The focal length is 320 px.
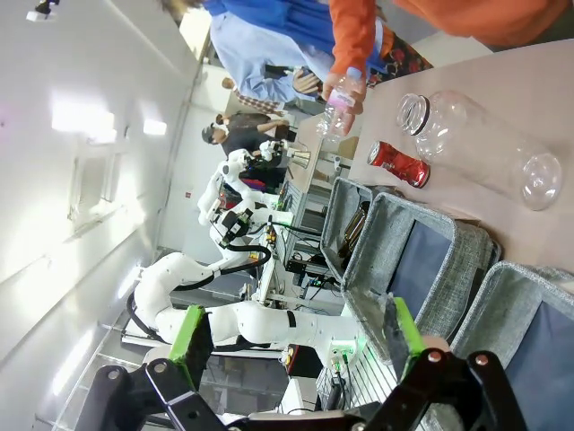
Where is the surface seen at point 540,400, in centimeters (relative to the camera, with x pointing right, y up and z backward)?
(27.9, -19.7, -24.0)

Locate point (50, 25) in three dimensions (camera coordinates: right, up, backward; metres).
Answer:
(-1.808, 1.495, -1.670)

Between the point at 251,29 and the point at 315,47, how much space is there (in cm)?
24.1

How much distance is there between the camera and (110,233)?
3465 millimetres

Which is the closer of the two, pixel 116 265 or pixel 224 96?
pixel 116 265

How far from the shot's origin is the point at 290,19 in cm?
89.2

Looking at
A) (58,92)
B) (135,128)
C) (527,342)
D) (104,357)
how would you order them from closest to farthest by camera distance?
1. (527,342)
2. (58,92)
3. (104,357)
4. (135,128)

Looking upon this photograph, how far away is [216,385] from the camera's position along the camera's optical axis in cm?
337.0

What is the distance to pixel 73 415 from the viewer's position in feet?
7.409

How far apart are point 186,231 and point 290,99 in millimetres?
4397

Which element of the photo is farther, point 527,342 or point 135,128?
point 135,128

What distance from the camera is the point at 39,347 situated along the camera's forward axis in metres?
2.208

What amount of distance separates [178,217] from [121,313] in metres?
1.872

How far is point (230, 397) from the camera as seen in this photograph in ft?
10.755

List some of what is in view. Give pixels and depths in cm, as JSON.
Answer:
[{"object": "red can", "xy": [399, 163], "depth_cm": 60.6}]

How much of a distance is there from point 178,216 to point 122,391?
5.385 metres

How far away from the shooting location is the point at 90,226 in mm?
2982

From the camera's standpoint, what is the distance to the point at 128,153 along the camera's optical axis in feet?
11.673
